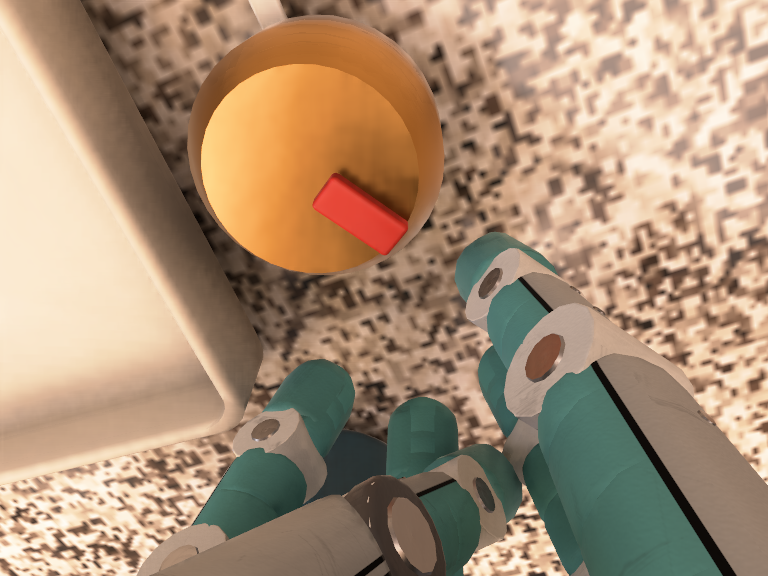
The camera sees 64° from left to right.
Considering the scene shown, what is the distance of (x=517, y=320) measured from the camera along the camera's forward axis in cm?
9.5

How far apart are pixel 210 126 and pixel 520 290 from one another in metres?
0.06

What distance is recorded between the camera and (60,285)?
170 millimetres

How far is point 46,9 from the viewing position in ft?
0.40

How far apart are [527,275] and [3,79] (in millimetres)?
127

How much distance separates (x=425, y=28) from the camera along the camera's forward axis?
5.42 inches

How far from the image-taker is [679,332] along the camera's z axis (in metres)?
0.18

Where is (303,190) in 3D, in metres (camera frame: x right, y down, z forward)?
(-0.016, -0.019, 0.119)

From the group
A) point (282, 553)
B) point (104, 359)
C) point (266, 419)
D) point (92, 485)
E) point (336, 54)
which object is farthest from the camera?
point (92, 485)

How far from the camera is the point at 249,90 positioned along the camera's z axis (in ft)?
0.36

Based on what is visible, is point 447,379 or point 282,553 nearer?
point 282,553

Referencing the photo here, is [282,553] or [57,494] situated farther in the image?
[57,494]

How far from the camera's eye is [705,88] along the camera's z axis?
5.59 inches

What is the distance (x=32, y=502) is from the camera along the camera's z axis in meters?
0.22

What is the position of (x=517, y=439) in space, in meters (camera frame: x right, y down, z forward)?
(0.028, 0.032, 0.131)

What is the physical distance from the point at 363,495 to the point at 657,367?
0.132 ft

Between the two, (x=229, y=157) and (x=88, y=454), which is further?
(x=88, y=454)

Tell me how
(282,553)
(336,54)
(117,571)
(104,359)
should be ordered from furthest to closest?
1. (117,571)
2. (104,359)
3. (336,54)
4. (282,553)

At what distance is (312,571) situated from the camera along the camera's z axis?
62mm

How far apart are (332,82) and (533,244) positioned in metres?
0.08

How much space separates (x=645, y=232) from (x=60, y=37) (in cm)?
14.3

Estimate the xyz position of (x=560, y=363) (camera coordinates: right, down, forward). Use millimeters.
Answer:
(22, 10, 78)

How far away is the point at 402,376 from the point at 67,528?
145 mm
